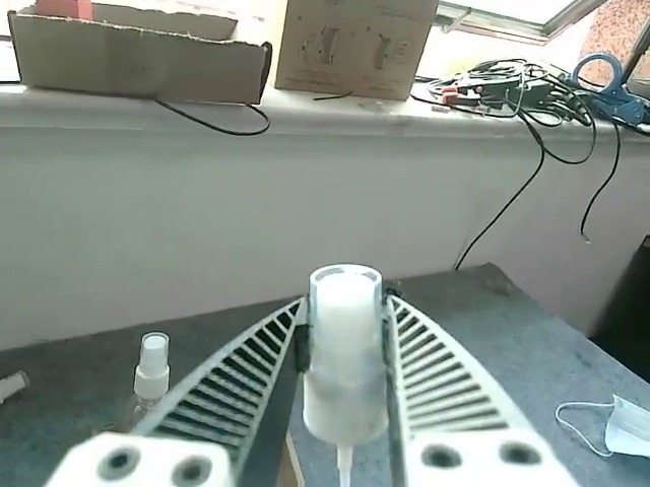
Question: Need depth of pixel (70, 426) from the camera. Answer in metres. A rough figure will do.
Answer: 0.41 metres

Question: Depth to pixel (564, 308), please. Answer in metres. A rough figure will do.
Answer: 1.03 metres

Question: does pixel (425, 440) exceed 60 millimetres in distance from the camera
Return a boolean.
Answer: True

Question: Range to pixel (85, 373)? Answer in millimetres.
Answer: 458 millimetres

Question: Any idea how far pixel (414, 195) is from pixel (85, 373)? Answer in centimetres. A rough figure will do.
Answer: 45 centimetres

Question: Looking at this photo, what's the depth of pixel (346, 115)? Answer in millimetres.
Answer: 479 millimetres

